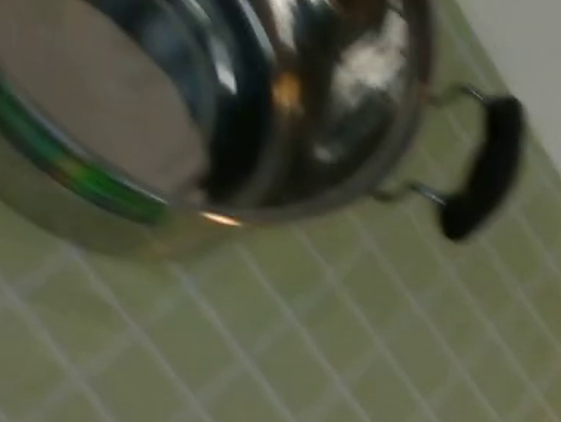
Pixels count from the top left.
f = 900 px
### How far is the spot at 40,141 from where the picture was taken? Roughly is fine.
approx. 0.35 m

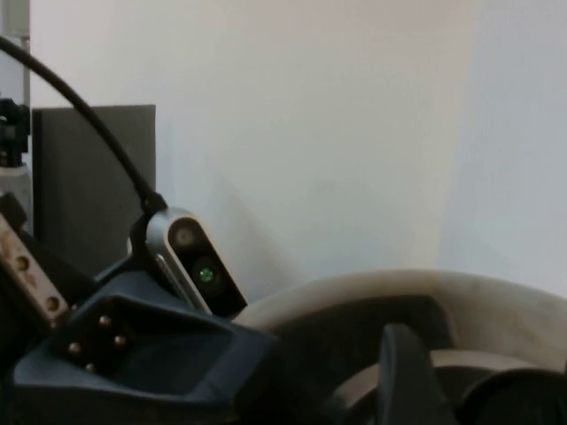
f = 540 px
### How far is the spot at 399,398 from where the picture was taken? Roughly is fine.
approx. 0.09 m

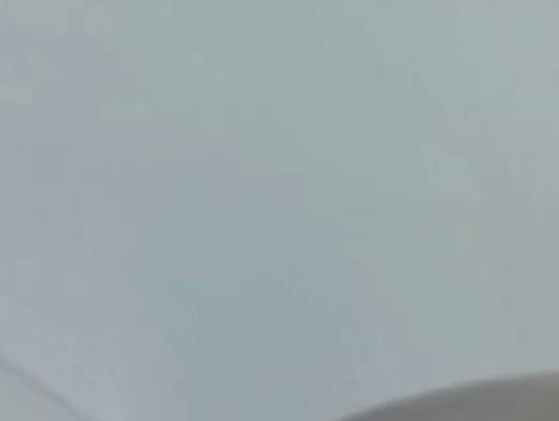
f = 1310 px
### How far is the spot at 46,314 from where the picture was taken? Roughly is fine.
approx. 0.87 m

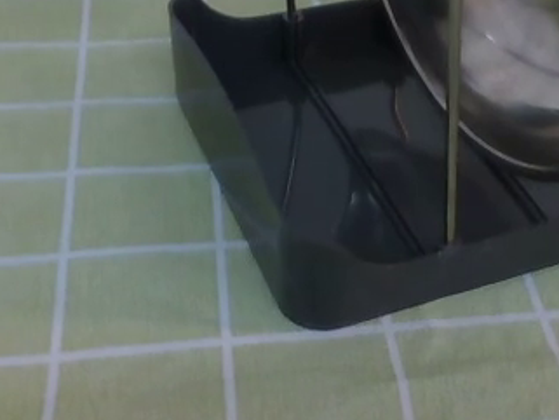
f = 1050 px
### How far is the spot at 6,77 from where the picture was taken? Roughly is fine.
approx. 0.44 m

